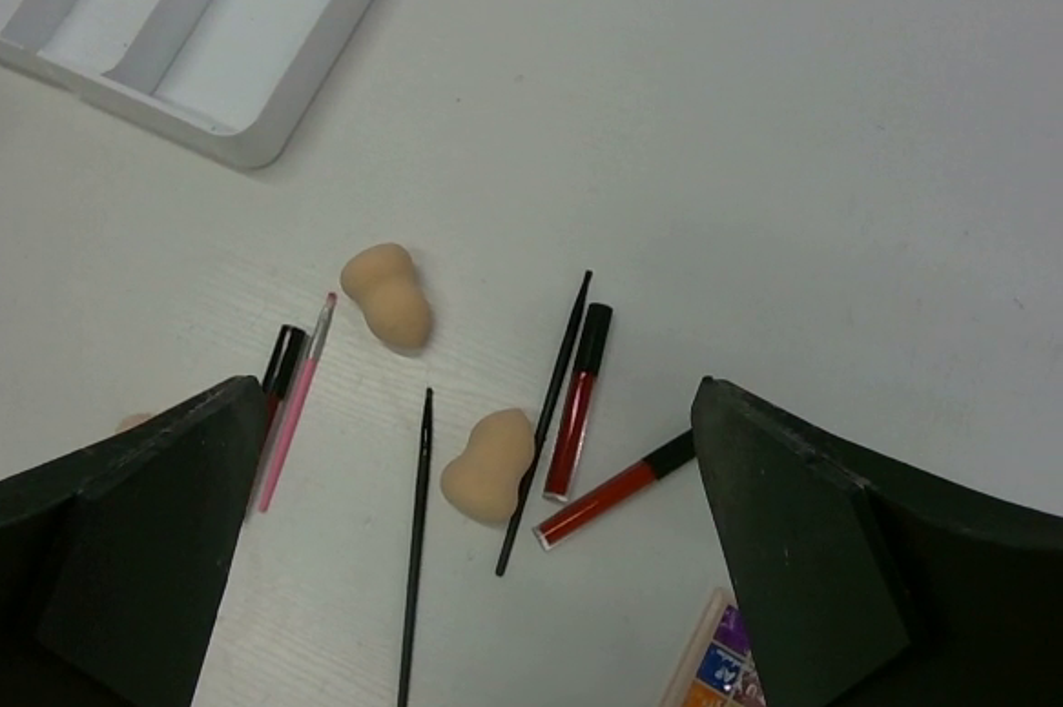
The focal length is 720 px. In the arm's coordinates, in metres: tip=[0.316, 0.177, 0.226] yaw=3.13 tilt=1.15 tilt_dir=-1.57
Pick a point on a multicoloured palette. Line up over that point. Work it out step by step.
Multicoloured palette: pixel (712, 695)
Where the gripper would land: (489, 456)
Gap right in the image: about 0.102 m
Gap up in the image: about -0.106 m
Image right, in the arm's axes = (cos(yaw), sin(yaw)) = (cos(3.13), sin(3.13)) = (-1.000, 0.012)
Image up, in the arm's axes = (-sin(yaw), cos(yaw)) = (-0.012, -1.000)
Move = gap right * image right + gap up * image up = 0.102 * (-1.000, 0.012) + (-0.106) * (-0.012, -1.000) = (-0.101, 0.107) m
New position = tip + move = (0.316, 0.177) + (-0.101, 0.107) = (0.215, 0.284) m
Length of the move = sqrt((-0.101)^2 + 0.107^2) = 0.147 m
Lined up before moving (within 0.02 m)? 0.147 >= 0.02, so no
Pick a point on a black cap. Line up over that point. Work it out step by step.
Black cap: pixel (598, 314)
Where the gripper would land: (489, 456)
Gap right in the image: about 0.057 m
Gap up in the image: about 0.074 m
Image right, in the arm's axes = (cos(yaw), sin(yaw)) = (cos(3.13), sin(3.13)) = (-1.000, 0.012)
Image up, in the arm's axes = (-sin(yaw), cos(yaw)) = (-0.012, -1.000)
Move = gap right * image right + gap up * image up = 0.057 * (-1.000, 0.012) + 0.074 * (-0.012, -1.000) = (-0.058, -0.073) m
New position = tip + move = (0.316, 0.177) + (-0.058, -0.073) = (0.258, 0.104) m
Length of the move = sqrt((-0.058)^2 + (-0.073)^2) = 0.093 m
Lined up before moving (within 0.02 m)? 0.093 >= 0.02, so no
